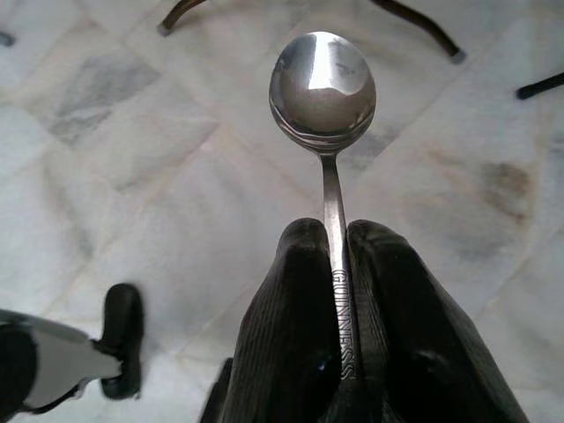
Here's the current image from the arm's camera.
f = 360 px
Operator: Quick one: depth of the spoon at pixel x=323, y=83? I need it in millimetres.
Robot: 121
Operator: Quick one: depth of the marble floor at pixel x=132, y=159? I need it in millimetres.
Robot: 705
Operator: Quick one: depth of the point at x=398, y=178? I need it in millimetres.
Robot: 659
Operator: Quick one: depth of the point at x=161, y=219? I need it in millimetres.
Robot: 673
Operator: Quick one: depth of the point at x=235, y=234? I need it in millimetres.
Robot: 657
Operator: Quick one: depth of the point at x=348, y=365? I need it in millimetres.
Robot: 67
